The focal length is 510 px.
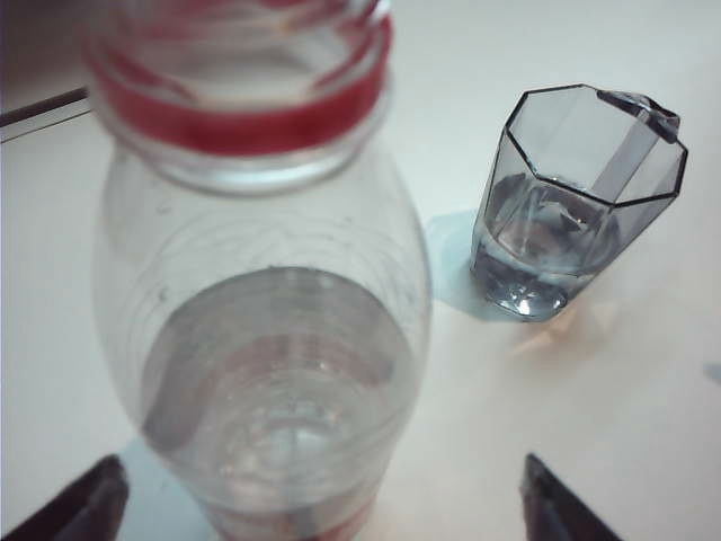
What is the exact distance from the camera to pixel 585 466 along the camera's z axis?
0.241 metres

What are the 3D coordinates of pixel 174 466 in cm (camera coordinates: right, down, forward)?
(-8.7, 8.6, 22.8)

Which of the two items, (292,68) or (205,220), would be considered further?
(292,68)

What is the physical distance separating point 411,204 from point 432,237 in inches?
1.15

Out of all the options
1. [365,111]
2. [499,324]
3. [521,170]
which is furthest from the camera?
[365,111]

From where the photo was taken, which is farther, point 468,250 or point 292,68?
point 292,68

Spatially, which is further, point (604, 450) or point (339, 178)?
point (339, 178)

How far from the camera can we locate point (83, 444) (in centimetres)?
23.0

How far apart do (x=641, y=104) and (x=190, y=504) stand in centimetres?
27.0

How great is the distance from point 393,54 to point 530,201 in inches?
10.45

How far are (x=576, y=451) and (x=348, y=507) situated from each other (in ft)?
0.363

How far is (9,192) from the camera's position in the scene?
12.29 inches

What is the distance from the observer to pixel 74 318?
266 millimetres

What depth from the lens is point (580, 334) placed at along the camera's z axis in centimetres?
28.2

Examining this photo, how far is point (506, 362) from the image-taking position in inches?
10.59

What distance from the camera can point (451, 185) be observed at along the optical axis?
344 mm

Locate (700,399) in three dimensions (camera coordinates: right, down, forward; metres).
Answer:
(0.170, 0.066, 0.265)

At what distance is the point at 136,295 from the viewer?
0.277 meters

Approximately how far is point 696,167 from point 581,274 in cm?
20.4

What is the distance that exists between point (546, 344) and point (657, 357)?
0.060 m

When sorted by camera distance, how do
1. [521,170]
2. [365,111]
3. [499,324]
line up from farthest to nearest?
[365,111], [499,324], [521,170]

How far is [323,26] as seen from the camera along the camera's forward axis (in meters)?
0.448

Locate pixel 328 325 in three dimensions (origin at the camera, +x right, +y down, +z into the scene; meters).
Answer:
(-0.022, 0.029, 0.275)
